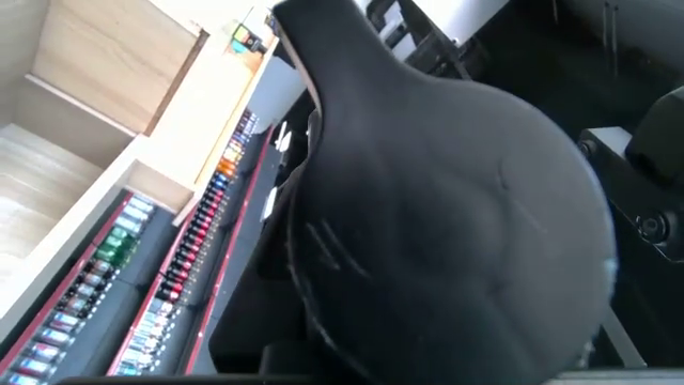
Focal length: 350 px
What's the camera's distance to the surface at (x=647, y=178)? I need it in cm. Number only. -> 19.4
i need the depth for the surface at (x=35, y=78)
I need it in cm. Number only. -> 74.0
distance from the surface at (x=647, y=178) to the surface at (x=35, y=78)? I need it in cm. Number only. -> 101.8
Tell me the distance between the surface at (x=184, y=181) and the surface at (x=136, y=33). I need it in cm. Number only. -> 36.7
Along the viewing direction, how far away is the surface at (x=77, y=139)? I need it in cm. Number only. -> 83.4
How far from the camera would you say the surface at (x=141, y=104) is? I need it in cm. Number only. -> 78.9
Depth-wise, the surface at (x=622, y=153) or the surface at (x=136, y=33): which comes first? -> surface at (x=622, y=153)
Tell me the distance between the camera and the surface at (x=184, y=181). I need it in cm. Number only. -> 91.8
